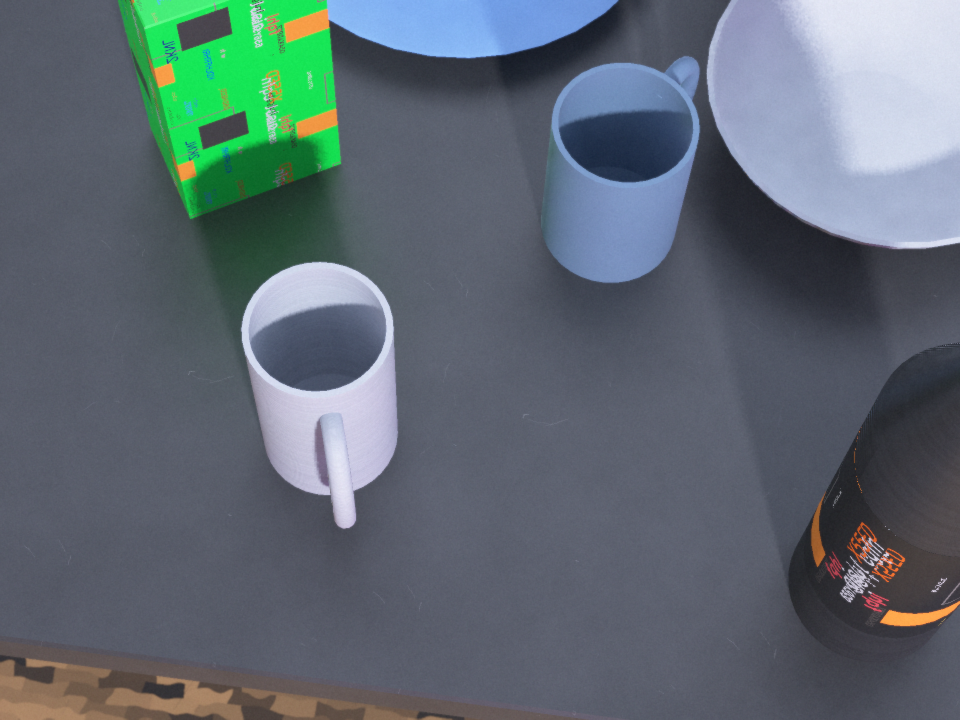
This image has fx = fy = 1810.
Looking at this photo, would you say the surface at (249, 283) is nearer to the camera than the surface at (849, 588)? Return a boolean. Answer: false
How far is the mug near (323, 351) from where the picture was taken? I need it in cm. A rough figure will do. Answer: The mug near (323, 351) sits about 87 centimeters away.
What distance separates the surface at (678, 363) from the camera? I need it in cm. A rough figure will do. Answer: The depth is 91 centimeters.
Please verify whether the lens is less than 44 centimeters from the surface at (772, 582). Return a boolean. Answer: false
